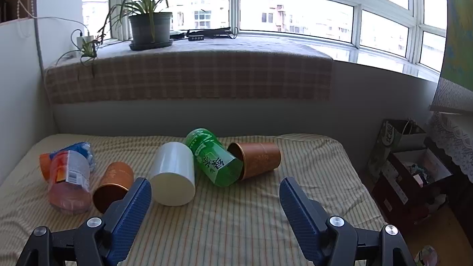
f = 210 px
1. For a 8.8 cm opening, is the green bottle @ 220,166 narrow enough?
Yes
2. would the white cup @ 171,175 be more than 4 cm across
Yes
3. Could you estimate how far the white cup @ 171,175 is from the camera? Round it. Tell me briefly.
28 cm or so.
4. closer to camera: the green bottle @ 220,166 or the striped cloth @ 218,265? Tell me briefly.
the striped cloth
